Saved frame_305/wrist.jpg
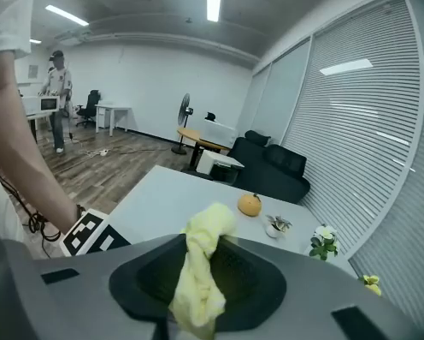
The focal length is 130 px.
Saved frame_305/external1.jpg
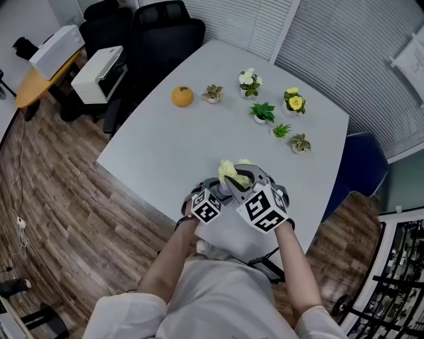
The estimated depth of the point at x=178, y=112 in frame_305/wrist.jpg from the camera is 3.30m.
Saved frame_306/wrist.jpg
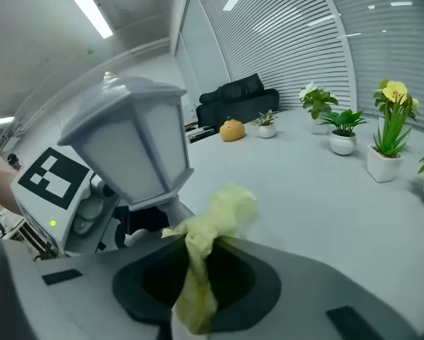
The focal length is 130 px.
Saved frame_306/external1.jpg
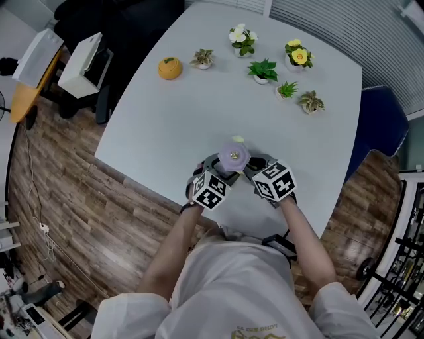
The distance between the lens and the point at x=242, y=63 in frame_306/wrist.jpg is 0.97m.
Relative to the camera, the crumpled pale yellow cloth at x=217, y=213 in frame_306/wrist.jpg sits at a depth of 0.11m.
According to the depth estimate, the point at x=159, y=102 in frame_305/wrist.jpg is 3.15m from the camera.
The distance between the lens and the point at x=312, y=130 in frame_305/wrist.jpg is 0.94m.
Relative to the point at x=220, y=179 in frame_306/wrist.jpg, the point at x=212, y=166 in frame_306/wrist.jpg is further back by 0.07m.
